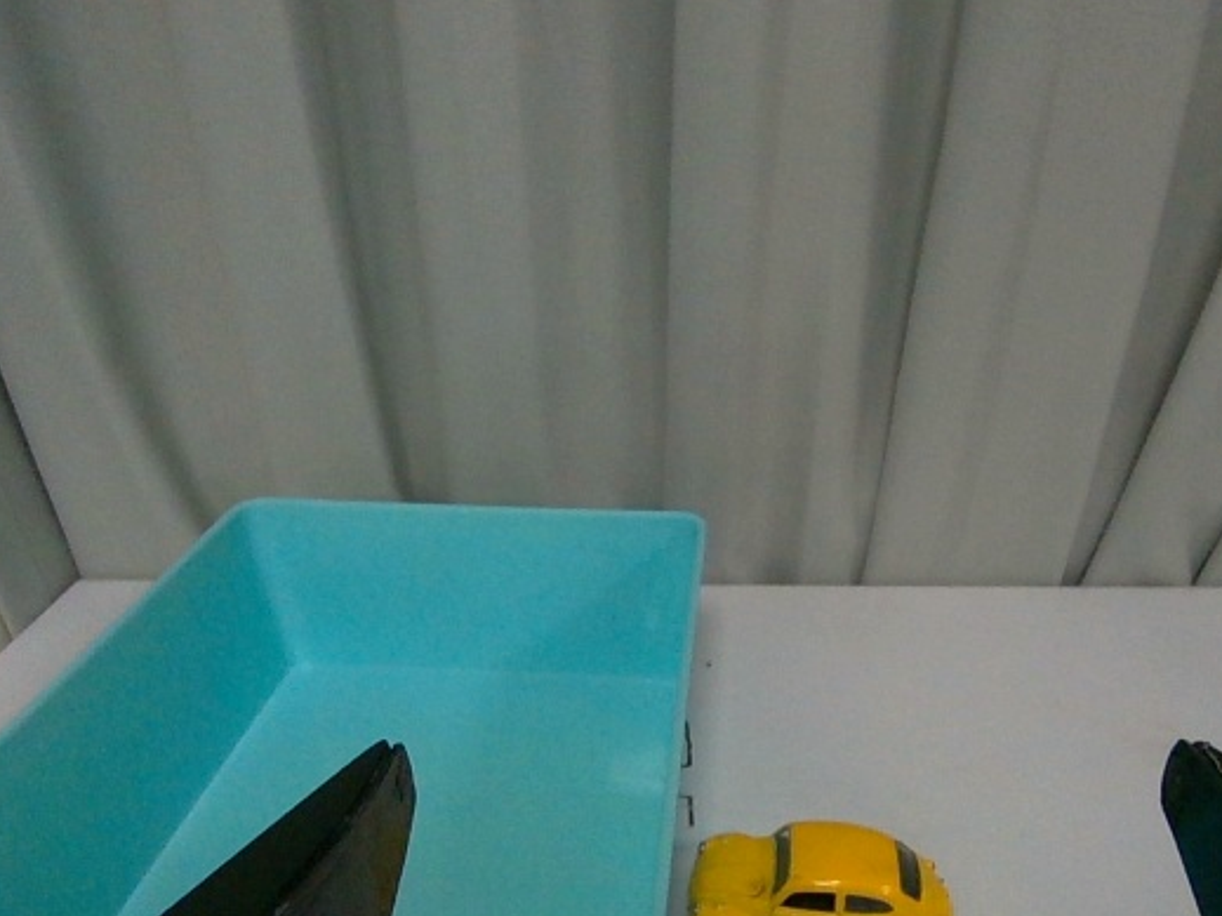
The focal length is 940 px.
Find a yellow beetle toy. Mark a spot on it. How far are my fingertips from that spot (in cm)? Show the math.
Where the fingertips would meet: at (771, 750), depth ≈ 10.2 cm
Yellow beetle toy: at (825, 888), depth ≈ 35.9 cm
Forward = object depth - fingertip depth = 35.9 - 10.2 = 25.7 cm
Right of the fingertips ≈ 4.3 cm
Down from the fingertips ≈ 10.7 cm
Total distance = sqrt(forward^2 + right^2 + down^2) = sqrt(25.7^2 + 4.3^2 + 10.7^2) = 28.2 cm
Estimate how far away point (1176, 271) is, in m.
0.503
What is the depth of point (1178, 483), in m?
0.564
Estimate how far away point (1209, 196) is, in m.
0.485
